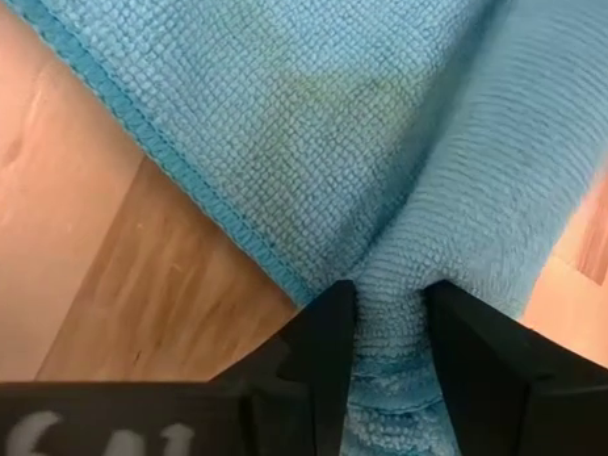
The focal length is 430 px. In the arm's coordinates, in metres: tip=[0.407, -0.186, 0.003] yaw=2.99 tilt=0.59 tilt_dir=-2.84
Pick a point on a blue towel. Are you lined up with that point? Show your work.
Blue towel: pixel (376, 118)
Where the gripper would land: (385, 298)
Offset right in the image ≈ 0.001 m
Offset up in the image ≈ 0.046 m
Image right, in the arm's axes = (cos(yaw), sin(yaw)) = (cos(2.99), sin(2.99)) = (-0.989, 0.151)
Image up, in the arm's axes = (-sin(yaw), cos(yaw)) = (-0.151, -0.989)
Move = offset right * image right + offset up * image up = 0.001 * (-0.989, 0.151) + 0.046 * (-0.151, -0.989) = (-0.008, -0.045) m
New position = tip + move = (0.407, -0.186) + (-0.008, -0.045) = (0.399, -0.231) m
Distance to move = sqrt((-0.008)^2 + (-0.045)^2) = 0.046 m
Lined up (within 0.02 m)? 0.046 >= 0.02, so no
